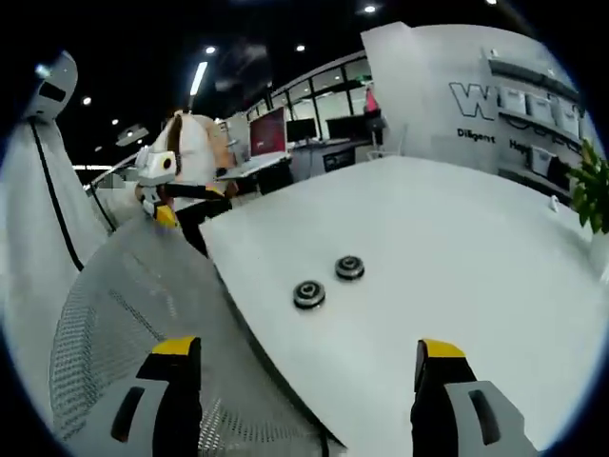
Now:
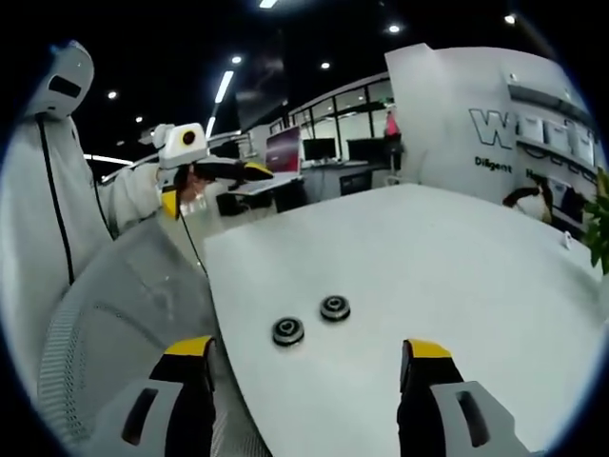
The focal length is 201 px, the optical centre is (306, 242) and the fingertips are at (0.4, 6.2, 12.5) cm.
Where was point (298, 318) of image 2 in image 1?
[317, 280]
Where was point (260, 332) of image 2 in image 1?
[280, 297]
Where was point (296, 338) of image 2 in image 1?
[318, 299]
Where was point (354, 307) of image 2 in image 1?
[367, 267]
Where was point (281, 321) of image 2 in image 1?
[301, 285]
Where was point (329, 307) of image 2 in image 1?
[345, 266]
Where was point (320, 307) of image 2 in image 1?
[335, 268]
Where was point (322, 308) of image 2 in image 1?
[337, 269]
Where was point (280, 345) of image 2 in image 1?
[302, 308]
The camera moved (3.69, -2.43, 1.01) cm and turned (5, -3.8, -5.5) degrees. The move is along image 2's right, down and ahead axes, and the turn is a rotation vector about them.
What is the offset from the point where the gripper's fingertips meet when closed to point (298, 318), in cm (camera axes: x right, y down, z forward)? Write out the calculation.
In image 1: (317, 280)
Lens distortion: small
With the camera's turn undone = (317, 280) rotated by (-5, 3.8, 5.5) degrees = (326, 300)
Shift in x = 326 - 298 = 28 px
Pixels from centre = 326 - 306 = 20 px
Depth = (focal length · move right - pixels from centre · move ahead) / shift = (201 · 3.69 - 20 · 1.01) / 28 = (741.69 - 20.2) / 28 = 721.49 / 28 = 25.8 cm
Right of the camera ≈ -1.1 cm
Down from the camera ≈ 10.2 cm
Offset = (right, down, depth) - fingertips = (-1.1, 10.2, 25.8) - (0.4, 6.2, 12.5) = (-1.5, 4.0, 13.3) cm
Between the fingers? no
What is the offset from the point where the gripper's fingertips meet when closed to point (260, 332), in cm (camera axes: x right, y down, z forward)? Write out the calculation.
In image 1: (280, 297)
Lens distortion: too large to triangulate
Depth by eye ≈ 26.0 cm
Right of the camera ≈ -6.6 cm
Down from the camera ≈ 12.8 cm
Offset = (right, down, depth) - fingertips = (-6.6, 12.8, 26.0) - (0.4, 6.2, 12.5) = (-7.0, 6.6, 13.5) cm
Between the fingers? no
